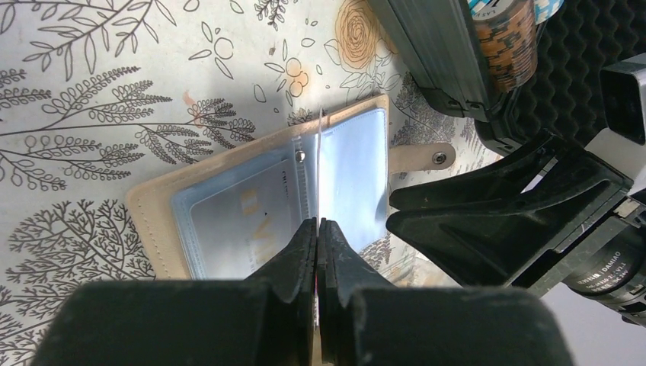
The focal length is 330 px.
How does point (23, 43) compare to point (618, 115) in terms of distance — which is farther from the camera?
point (618, 115)

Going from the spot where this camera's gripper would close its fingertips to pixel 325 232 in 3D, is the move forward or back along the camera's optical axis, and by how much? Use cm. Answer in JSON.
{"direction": "back", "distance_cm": 2.7}

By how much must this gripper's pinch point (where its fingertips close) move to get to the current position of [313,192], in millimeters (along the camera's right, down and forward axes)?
(-4, -15, 28)

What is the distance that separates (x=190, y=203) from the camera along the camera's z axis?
12.3 centimetres

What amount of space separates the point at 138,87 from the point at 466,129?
322mm

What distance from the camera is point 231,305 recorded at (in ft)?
0.10

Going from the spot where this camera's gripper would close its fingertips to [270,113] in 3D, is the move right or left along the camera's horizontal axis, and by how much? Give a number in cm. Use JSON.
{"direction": "left", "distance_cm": 2.3}

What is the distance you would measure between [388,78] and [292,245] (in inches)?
5.82

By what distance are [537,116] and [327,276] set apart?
27.7 centimetres

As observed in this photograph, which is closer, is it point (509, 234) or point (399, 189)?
point (509, 234)

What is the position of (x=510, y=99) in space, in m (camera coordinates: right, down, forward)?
(0.138, -0.065, 0.241)

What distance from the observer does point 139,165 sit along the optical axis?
11.4cm

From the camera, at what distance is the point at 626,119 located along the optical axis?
0.19m

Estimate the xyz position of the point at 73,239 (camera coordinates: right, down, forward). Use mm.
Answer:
(-82, 17, 105)

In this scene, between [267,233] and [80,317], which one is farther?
[267,233]

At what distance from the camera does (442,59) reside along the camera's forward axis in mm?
184

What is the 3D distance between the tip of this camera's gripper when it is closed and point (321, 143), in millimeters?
46

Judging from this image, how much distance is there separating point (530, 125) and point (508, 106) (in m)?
0.05

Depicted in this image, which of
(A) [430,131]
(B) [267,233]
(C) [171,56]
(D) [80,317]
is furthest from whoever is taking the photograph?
(A) [430,131]

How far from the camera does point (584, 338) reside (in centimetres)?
70.5

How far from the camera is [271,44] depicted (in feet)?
0.46

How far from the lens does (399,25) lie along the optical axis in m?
0.17

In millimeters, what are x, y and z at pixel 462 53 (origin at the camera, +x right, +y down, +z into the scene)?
(72, -69, 170)

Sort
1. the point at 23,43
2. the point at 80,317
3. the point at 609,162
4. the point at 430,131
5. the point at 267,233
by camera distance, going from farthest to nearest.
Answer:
1. the point at 430,131
2. the point at 609,162
3. the point at 267,233
4. the point at 23,43
5. the point at 80,317

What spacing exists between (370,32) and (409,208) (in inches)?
5.01

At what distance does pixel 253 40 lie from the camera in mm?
133

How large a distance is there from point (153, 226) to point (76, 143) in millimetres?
36
